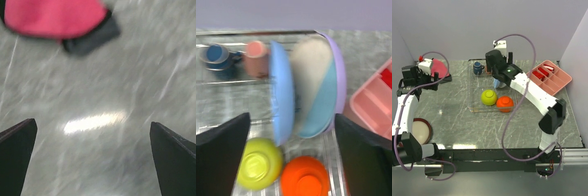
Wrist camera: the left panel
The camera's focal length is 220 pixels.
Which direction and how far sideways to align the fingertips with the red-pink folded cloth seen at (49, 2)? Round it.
9 centimeters left.
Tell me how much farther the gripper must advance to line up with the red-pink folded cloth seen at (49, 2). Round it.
28 centimeters.
